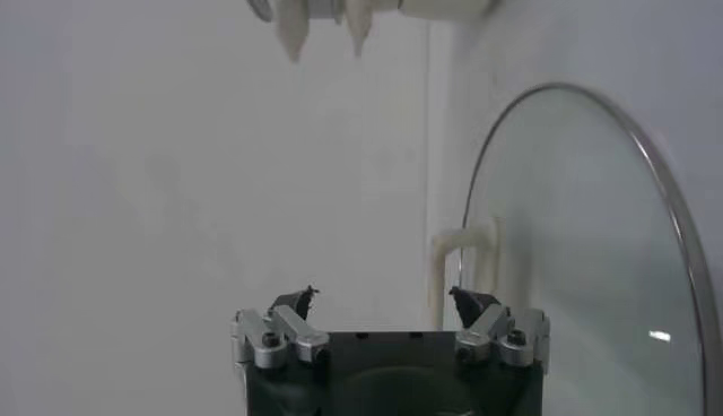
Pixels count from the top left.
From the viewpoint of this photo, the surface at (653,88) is six inches away.
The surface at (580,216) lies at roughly eight inches from the camera.
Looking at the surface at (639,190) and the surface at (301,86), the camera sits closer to the surface at (639,190).
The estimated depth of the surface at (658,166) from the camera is six inches.
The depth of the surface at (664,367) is six inches.
